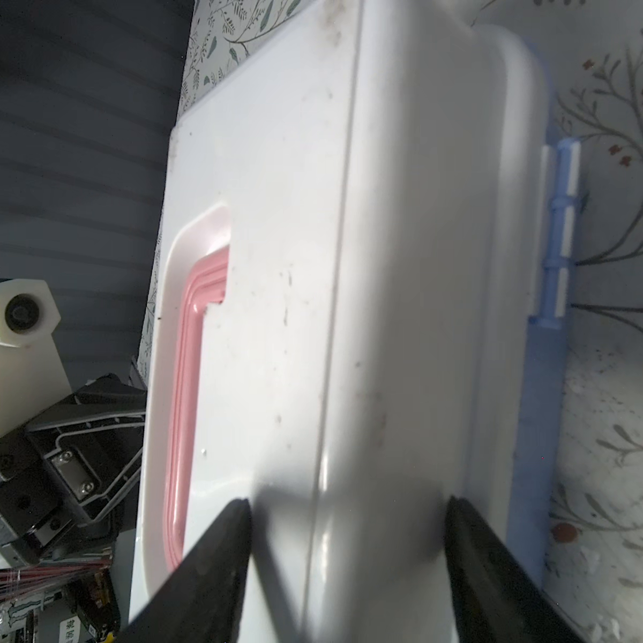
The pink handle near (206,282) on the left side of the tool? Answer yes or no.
yes
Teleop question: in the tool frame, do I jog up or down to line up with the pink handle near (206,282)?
up
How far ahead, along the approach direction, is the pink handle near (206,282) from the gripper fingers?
approx. 6.2 centimetres
